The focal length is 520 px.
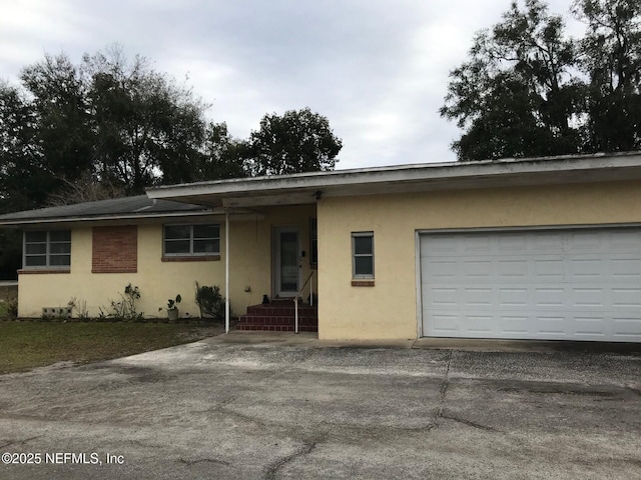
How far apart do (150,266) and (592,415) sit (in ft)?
40.4

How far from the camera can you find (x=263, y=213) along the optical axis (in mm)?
13562

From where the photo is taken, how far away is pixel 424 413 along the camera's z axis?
5352 mm

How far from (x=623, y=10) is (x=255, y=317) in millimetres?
23487

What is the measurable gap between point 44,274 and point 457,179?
42.5ft

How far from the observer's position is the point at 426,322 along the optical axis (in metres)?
9.92

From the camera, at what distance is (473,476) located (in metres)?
3.80

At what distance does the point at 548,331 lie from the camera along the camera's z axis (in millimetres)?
9289

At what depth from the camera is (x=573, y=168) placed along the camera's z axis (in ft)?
27.0

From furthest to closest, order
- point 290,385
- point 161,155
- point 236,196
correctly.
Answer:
point 161,155, point 236,196, point 290,385

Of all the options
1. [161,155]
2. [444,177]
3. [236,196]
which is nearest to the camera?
[444,177]

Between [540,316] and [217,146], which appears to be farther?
[217,146]

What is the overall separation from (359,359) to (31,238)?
12.6 metres

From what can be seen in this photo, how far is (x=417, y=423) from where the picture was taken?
5.03 meters

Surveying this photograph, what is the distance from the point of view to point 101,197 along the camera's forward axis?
107ft

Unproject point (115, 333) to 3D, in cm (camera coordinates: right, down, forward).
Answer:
(-488, 223, 1234)

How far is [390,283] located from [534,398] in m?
4.37

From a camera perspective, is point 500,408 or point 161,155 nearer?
point 500,408

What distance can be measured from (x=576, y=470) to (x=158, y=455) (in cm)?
330

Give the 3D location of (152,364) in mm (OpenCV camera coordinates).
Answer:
(-2719, 2021, 8398)

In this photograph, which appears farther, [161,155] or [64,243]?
[161,155]

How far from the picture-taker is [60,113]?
38281 mm

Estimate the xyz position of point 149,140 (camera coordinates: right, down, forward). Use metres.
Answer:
(-13.08, -7.63, 39.69)
